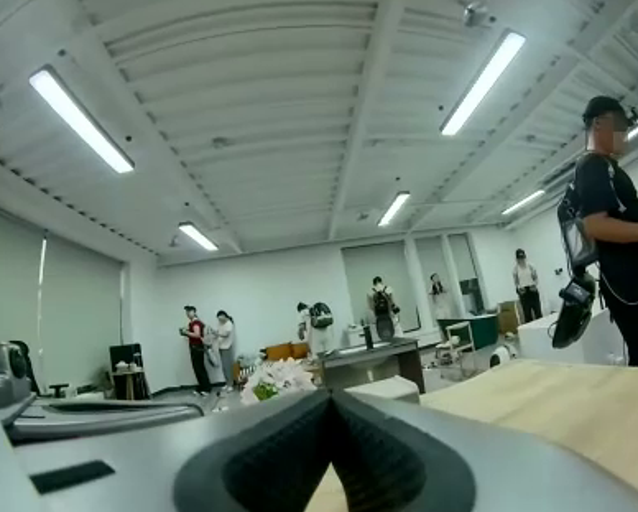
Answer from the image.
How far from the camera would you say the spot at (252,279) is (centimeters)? Its depth is about 464.7 centimeters.
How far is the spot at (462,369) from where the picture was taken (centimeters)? It's 278.4 centimeters away.
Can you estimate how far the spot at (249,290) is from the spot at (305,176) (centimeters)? approx 246.5 centimeters
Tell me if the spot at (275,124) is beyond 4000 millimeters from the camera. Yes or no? no
